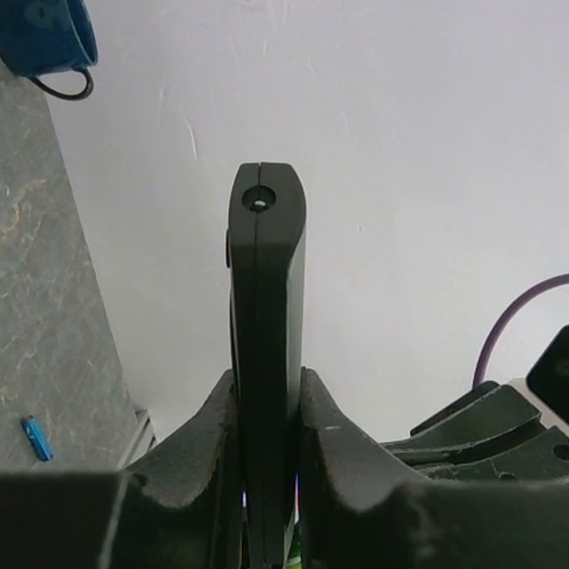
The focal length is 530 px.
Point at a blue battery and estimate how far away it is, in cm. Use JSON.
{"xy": [32, 428], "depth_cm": 43.0}
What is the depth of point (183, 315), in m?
0.76
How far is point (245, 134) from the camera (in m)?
0.72
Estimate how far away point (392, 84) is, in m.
0.72
